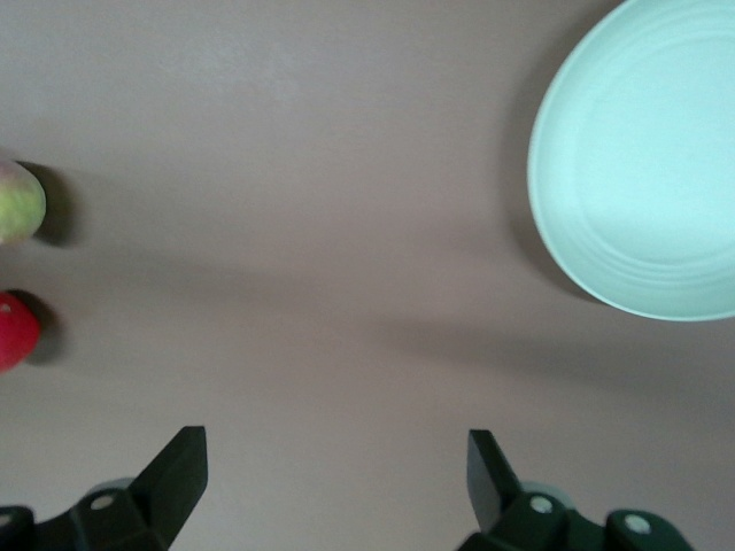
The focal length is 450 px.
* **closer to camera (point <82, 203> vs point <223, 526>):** Point <82, 203>
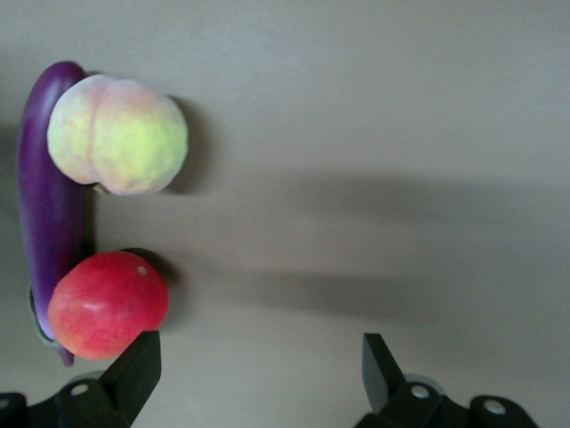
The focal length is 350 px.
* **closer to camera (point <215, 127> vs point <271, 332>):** Point <215, 127>
